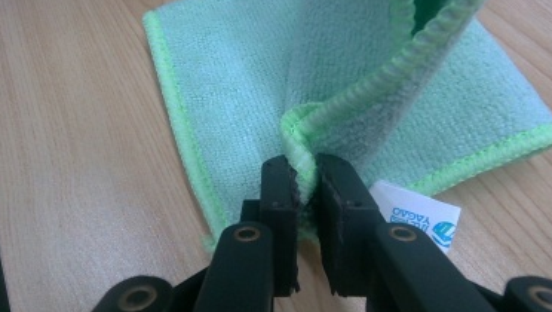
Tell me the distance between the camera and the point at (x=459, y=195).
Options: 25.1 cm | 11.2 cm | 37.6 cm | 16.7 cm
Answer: 11.2 cm
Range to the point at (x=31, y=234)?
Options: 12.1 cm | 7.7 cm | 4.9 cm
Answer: 12.1 cm
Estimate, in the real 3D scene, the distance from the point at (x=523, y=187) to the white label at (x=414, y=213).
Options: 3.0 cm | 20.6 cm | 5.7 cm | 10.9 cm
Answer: 5.7 cm
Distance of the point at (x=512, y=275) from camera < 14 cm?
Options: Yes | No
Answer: Yes
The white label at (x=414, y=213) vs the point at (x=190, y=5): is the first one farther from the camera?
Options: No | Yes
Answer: No
